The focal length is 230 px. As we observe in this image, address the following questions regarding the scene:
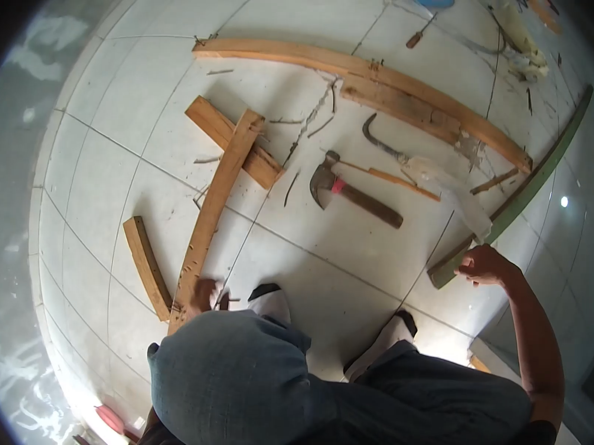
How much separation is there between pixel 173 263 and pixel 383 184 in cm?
54.9

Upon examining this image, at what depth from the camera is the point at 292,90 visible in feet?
1.552

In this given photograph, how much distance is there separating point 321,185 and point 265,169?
119mm

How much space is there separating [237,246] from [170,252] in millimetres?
195

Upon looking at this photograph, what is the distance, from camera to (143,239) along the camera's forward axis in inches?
20.19

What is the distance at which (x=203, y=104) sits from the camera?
0.459 m

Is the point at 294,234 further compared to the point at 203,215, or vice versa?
the point at 294,234

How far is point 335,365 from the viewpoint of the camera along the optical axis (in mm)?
518

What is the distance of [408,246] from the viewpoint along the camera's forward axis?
475mm

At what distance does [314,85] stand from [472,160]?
17.05 inches

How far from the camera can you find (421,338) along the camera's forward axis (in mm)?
479

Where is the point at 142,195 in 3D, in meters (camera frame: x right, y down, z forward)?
(-0.425, -0.079, 0.526)

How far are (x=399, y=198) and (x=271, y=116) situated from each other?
341 millimetres

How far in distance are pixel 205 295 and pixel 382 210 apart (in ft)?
1.298

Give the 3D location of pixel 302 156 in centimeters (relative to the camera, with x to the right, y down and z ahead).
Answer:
(1.2, -14.3, 48.4)

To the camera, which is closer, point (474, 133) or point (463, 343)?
point (474, 133)

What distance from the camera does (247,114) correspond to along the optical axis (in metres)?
0.407

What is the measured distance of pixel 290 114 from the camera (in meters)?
0.480

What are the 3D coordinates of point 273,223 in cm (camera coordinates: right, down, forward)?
(-5.0, 0.3, 50.3)

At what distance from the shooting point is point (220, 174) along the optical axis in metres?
0.427

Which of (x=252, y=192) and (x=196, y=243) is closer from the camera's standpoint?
(x=196, y=243)
